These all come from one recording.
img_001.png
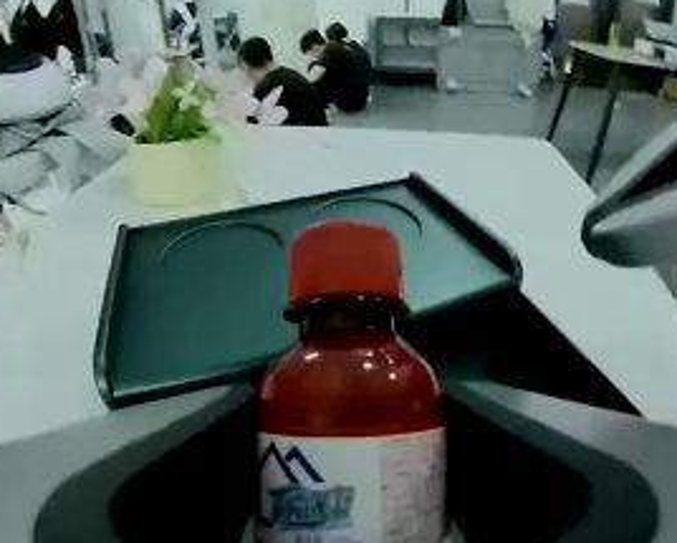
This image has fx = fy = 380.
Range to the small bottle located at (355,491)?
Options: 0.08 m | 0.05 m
0.08 m
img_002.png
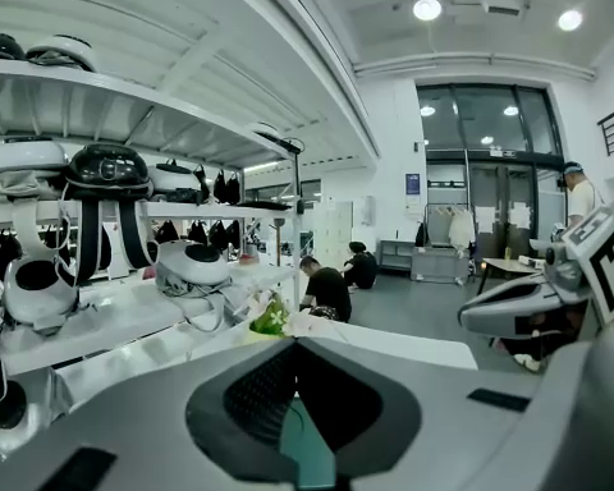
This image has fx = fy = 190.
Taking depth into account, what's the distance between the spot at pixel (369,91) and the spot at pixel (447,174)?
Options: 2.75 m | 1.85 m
2.75 m
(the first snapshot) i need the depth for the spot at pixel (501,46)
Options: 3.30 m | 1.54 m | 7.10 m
3.30 m
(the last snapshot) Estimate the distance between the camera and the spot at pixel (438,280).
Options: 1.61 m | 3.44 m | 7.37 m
3.44 m
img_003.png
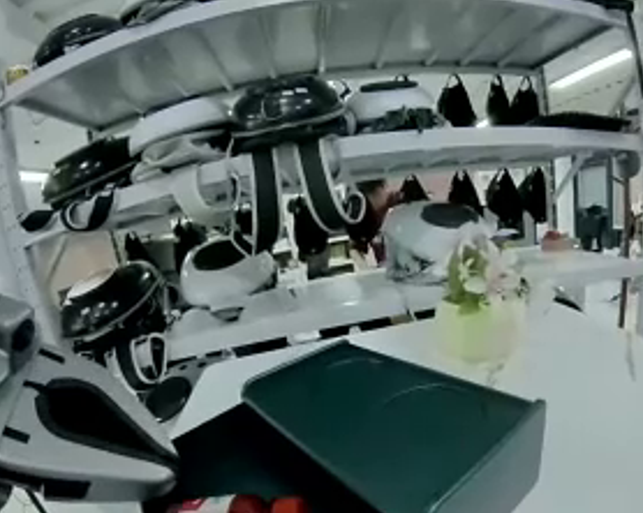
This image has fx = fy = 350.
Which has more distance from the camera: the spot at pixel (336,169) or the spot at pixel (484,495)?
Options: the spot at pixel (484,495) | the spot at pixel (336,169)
the spot at pixel (336,169)
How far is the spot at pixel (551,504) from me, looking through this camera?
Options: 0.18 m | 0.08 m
0.18 m
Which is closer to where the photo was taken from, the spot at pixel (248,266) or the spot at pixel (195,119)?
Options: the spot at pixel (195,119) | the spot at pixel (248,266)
the spot at pixel (195,119)
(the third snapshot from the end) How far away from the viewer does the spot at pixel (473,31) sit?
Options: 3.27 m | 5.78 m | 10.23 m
3.27 m
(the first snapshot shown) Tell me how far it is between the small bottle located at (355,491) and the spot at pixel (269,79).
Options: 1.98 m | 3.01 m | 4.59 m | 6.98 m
1.98 m
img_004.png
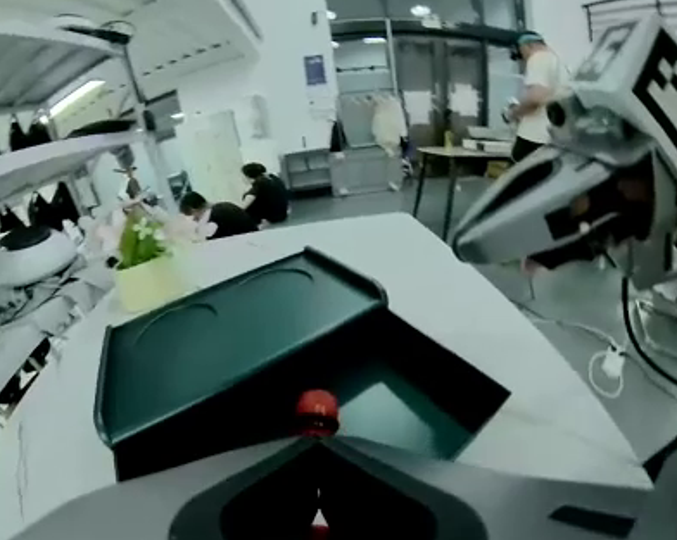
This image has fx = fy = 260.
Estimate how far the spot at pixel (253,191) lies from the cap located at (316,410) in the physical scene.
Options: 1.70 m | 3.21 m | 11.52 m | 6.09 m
3.21 m
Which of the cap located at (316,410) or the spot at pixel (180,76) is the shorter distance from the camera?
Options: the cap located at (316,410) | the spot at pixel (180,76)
the cap located at (316,410)
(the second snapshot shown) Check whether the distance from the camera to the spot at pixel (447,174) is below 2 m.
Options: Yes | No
No
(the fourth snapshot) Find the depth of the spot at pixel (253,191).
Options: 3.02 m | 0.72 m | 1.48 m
3.02 m
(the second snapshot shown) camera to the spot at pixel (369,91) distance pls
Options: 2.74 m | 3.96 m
3.96 m
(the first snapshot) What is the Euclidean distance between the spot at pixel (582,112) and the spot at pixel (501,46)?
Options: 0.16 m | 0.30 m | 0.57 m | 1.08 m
1.08 m
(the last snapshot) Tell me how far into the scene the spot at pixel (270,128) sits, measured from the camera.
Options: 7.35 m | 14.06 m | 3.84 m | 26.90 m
3.84 m
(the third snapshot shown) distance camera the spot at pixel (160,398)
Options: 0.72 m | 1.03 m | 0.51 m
1.03 m
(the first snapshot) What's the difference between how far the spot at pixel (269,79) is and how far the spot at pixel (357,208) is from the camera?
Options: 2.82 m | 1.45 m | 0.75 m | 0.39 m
1.45 m
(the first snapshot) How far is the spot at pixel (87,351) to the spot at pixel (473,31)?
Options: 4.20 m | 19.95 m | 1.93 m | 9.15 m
4.20 m
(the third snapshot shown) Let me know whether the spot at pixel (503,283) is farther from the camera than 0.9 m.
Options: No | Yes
No
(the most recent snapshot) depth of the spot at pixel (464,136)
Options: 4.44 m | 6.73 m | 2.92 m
4.44 m
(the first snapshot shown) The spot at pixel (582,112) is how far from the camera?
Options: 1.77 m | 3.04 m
3.04 m
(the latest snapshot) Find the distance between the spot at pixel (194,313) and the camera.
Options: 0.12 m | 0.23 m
0.23 m
